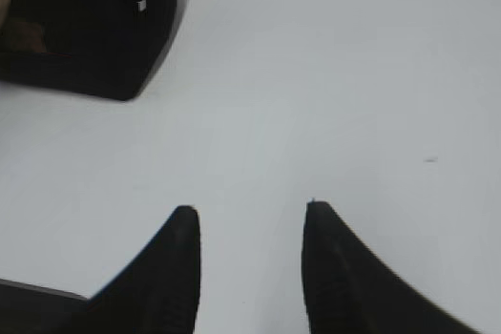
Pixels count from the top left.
Tell me the sideways offset of the bag seen at (93,15) relative to the end effector. Report lengths in centimetres. Answer in a sentence. The side offset from the fingertips to the bag seen at (93,15) works out to 11.8 centimeters to the left.
how much further forward from fingertips to the bag seen at (93,15)
Report lengths in centimetres. Answer in a sentence. The fingertips would come level with the bag seen at (93,15) after a forward move of 27.9 centimeters.
wrist cam: the bag seen at (93,15) above or below the jaws' center line, how far
Report lengths in centimetres. Answer in a sentence. The up/down move of the end effector in its own frame that lines it up with the bag seen at (93,15) is 1.1 centimeters up.
